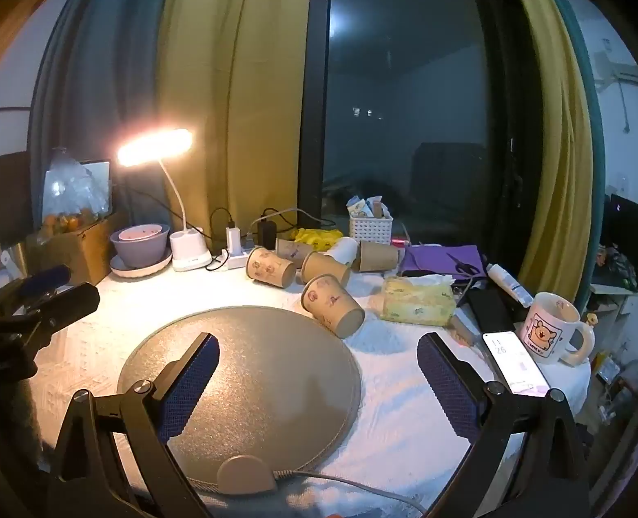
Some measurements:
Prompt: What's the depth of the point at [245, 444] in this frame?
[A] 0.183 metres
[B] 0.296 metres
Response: [A] 0.183 metres

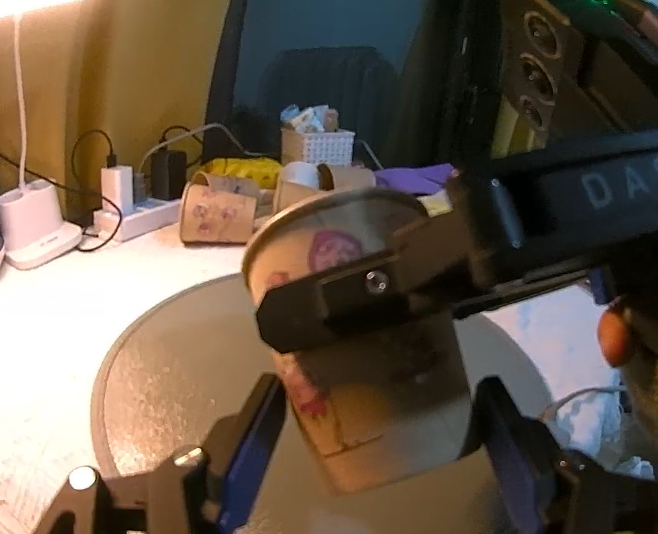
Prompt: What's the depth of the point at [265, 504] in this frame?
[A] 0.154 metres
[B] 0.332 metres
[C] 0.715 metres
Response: [A] 0.154 metres

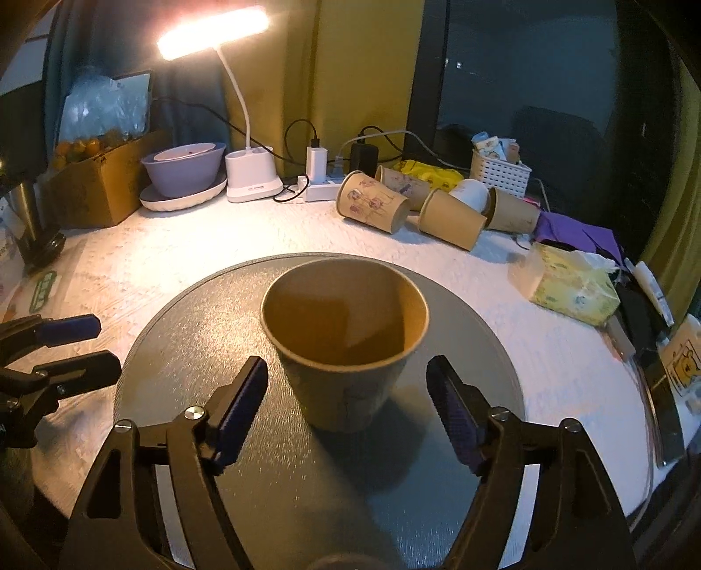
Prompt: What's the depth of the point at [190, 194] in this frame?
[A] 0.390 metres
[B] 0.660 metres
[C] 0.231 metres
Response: [A] 0.390 metres

